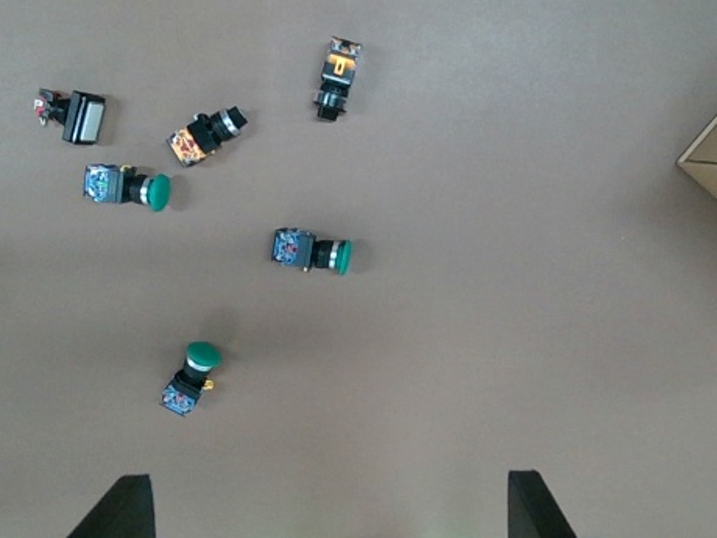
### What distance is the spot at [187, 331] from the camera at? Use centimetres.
66.8 centimetres

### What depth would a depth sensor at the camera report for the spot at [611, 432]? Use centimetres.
68.1 centimetres

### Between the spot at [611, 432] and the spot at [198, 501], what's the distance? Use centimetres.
48.7 centimetres

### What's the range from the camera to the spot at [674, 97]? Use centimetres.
59.6 centimetres

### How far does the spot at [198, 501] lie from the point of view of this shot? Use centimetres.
71.6 centimetres

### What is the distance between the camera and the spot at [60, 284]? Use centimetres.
66.0 centimetres

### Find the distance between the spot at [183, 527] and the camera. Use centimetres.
72.5 centimetres

